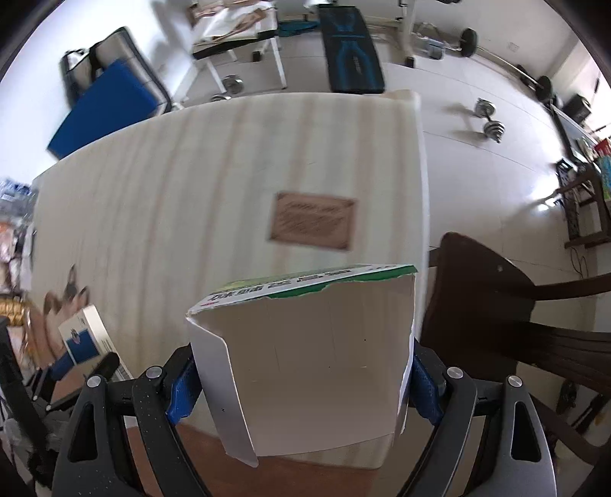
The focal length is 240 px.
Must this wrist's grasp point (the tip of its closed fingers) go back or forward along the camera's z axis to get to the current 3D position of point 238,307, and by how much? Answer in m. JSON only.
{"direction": "back", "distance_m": 0.047}

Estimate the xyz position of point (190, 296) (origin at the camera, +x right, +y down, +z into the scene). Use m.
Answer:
(-0.116, 0.037, 0.217)

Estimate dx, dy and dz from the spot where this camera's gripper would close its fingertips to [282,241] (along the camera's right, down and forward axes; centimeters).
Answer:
(-2.1, -5.3, 8.3)

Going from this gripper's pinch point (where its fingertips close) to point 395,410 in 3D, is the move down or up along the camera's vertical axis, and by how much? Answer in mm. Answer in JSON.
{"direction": "down", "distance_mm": 25}

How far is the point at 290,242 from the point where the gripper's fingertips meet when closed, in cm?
9.8

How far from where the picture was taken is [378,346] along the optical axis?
80 millimetres

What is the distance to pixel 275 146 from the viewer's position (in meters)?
0.23

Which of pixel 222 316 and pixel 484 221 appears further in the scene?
pixel 484 221

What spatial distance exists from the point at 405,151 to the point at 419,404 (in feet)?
0.74

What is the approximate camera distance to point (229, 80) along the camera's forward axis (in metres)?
1.01

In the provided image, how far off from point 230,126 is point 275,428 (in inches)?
11.25

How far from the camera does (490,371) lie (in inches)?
17.43

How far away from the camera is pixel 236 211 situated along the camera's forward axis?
22.1 centimetres

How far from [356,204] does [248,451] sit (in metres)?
0.20

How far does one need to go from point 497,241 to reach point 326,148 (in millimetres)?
1090

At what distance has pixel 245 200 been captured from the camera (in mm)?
221

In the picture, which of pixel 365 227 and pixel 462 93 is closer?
pixel 365 227

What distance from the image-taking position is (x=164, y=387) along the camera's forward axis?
64 millimetres

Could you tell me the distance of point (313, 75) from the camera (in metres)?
1.05

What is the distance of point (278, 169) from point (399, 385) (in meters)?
0.21

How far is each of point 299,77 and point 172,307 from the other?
54.99 inches

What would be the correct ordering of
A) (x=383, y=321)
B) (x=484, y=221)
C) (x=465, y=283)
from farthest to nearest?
(x=484, y=221) > (x=465, y=283) > (x=383, y=321)

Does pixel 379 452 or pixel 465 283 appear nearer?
pixel 379 452

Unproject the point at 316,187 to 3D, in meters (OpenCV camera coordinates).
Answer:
(0.011, -0.068, 0.214)

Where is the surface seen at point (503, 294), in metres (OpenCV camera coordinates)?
(0.518, 0.090, 0.446)

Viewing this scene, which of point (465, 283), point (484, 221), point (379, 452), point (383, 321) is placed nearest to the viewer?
point (383, 321)

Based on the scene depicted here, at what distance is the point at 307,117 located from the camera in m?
0.23
